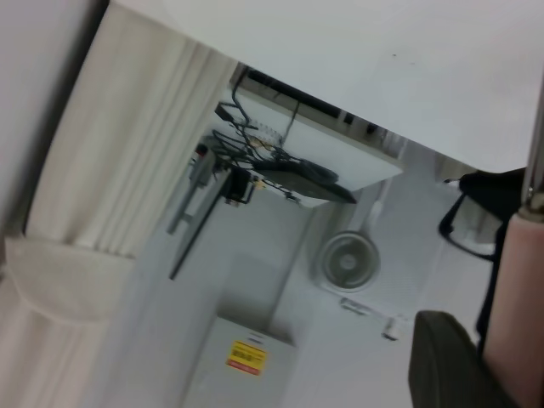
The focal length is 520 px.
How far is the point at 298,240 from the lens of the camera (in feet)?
8.542

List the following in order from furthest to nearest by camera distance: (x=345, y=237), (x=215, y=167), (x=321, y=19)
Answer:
(x=345, y=237), (x=215, y=167), (x=321, y=19)

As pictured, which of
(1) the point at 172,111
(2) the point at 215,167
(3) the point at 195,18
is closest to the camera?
(3) the point at 195,18

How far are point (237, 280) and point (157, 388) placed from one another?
0.681m

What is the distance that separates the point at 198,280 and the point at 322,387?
0.823 m

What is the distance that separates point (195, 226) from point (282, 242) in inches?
39.71

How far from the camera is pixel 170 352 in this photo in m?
2.620

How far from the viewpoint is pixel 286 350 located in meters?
2.617

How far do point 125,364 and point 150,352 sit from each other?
0.133 metres

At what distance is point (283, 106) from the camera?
1.096m

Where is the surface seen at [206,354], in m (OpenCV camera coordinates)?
(-0.314, 0.731, 2.605)

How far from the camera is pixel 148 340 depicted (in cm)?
260.2

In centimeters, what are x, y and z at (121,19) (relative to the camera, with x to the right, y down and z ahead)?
(-18.7, -24.0, 66.2)

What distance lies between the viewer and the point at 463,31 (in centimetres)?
42.2

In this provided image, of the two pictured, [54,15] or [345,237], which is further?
[345,237]

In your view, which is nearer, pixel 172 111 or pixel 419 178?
pixel 172 111

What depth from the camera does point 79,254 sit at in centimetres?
73.5

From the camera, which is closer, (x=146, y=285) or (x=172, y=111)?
(x=172, y=111)

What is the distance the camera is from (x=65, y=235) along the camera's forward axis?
72.6cm

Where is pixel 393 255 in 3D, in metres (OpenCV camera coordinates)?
(0.593, 0.223, 2.467)

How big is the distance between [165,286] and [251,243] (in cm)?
47.5

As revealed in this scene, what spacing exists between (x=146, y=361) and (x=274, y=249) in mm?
853

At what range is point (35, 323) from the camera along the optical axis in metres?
0.765
